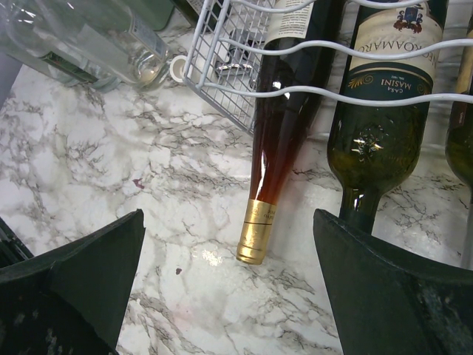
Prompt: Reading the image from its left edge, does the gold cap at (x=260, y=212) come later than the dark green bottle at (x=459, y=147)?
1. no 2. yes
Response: 1.

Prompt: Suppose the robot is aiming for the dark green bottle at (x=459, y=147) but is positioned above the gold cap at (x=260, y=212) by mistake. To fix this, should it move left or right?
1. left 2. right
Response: 2.

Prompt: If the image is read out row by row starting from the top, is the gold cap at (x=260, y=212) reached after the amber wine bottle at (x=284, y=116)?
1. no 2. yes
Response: 2.

